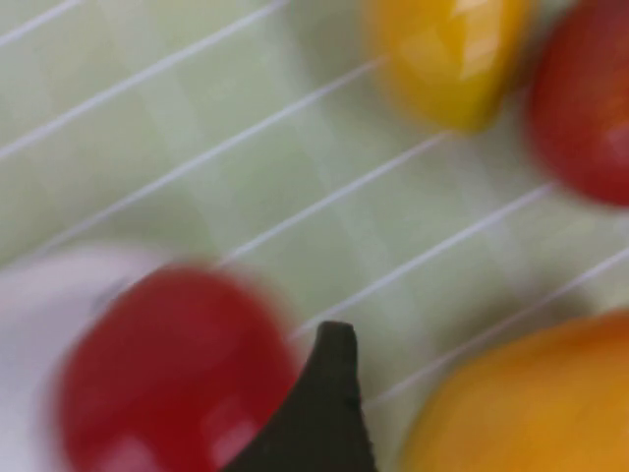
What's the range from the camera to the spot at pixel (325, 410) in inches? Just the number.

2.9

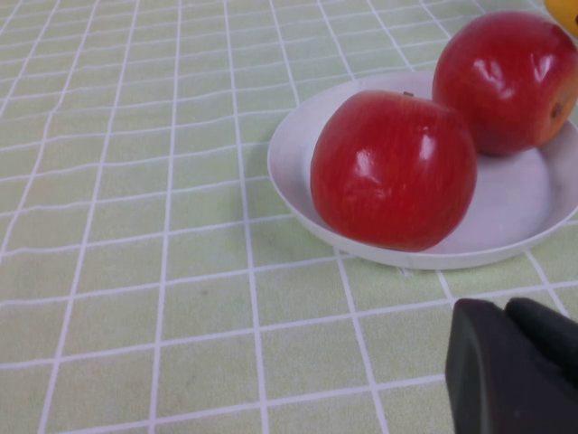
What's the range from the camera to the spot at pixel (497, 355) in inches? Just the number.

3.3

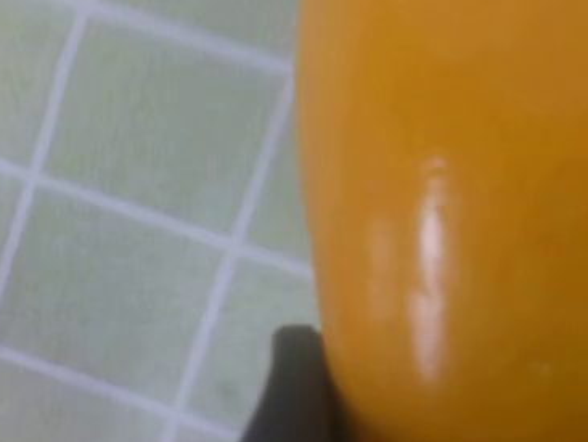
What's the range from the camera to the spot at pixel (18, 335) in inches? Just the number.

9.8

